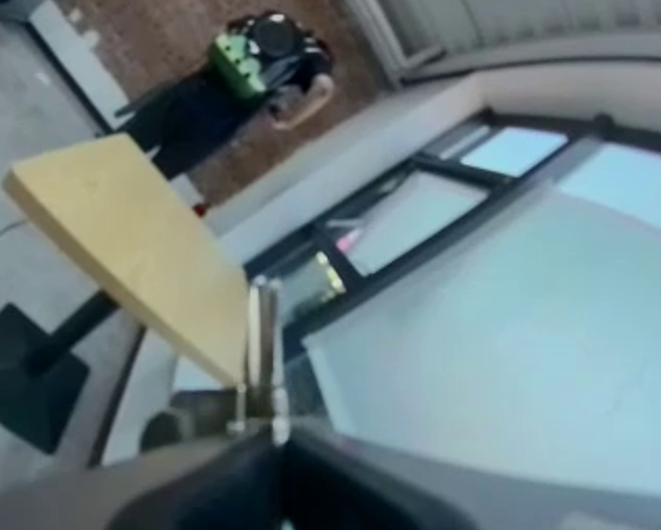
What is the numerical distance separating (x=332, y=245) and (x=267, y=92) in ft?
2.79

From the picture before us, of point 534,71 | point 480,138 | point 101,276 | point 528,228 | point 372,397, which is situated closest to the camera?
point 101,276

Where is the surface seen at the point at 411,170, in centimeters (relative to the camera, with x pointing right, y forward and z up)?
(55.9, 209.9, 64.0)

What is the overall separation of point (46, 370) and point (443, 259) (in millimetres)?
1513

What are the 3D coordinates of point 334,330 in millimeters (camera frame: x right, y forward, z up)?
(21, 1302, -274)

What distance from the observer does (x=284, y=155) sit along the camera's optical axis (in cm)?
300.9

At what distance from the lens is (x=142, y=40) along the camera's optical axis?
2.16 m

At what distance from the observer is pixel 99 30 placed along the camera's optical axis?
1963mm

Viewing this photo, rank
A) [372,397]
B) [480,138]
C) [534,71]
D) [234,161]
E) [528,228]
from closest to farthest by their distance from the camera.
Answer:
[372,397]
[528,228]
[534,71]
[480,138]
[234,161]

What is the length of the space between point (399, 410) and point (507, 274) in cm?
63.7

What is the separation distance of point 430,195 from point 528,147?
0.70m

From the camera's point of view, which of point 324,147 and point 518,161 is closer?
point 518,161

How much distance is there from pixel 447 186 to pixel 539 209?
2.154 feet

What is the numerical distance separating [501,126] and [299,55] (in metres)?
1.55

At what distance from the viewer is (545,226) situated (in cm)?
119.6

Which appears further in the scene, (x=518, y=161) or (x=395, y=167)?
(x=395, y=167)

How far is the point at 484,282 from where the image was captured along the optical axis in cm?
116.2

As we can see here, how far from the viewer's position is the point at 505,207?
1301mm

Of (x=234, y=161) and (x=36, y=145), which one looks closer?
(x=36, y=145)

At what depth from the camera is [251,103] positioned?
4.436ft

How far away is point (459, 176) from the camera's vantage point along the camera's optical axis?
170.6cm

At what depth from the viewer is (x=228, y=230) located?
2.01 metres

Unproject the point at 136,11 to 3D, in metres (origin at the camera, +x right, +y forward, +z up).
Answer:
(-1.632, 2.022, 2.313)
